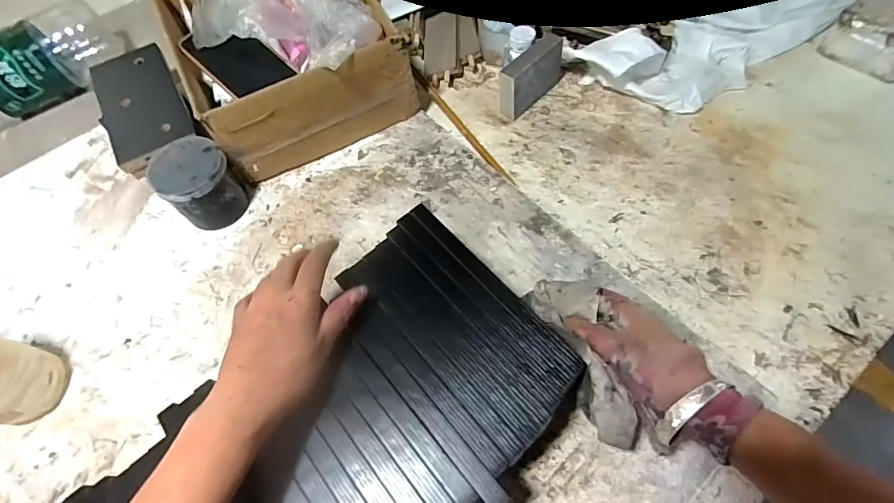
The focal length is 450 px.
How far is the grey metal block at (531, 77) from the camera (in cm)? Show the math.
Opposite edges: (499, 103), (562, 48)
Real size ~ 11.3 cm
Size in pixels = sqrt((562 - 499)**2 + (103 - 48)**2) = 84 px
Distance = focal length * real size / size in pixels = 450 * 11.3 / 84 = 60.5 cm
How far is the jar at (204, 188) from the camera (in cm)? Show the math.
Opposite edges: (170, 143), (225, 228)
Real size ~ 12.0 cm
Size in pixels = sqrt((225 - 170)**2 + (228 - 143)**2) = 101 px
Distance = focal length * real size / size in pixels = 450 * 12.0 / 101 = 53.5 cm
